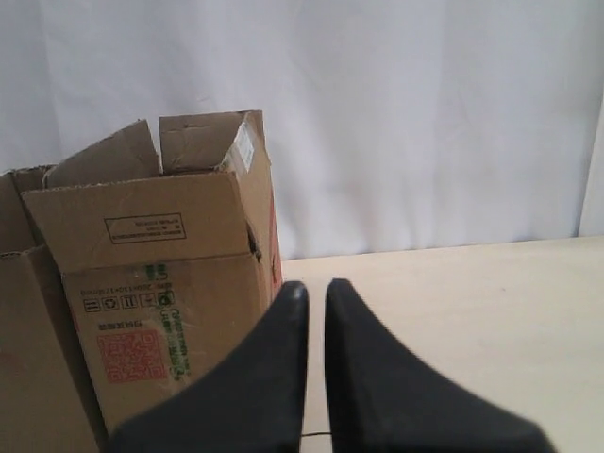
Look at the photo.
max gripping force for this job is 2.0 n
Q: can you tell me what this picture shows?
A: open brown cardboard boxes stand on the left of a pale surface in front of a white backdrop, with dark blurry gripper fingers at the bottom.
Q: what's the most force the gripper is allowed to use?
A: 2.0 n
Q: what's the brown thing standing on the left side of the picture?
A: an open cardboard box
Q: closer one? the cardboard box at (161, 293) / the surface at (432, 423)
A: the surface at (432, 423)
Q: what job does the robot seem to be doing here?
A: not clear, maybe handling cardboard boxes
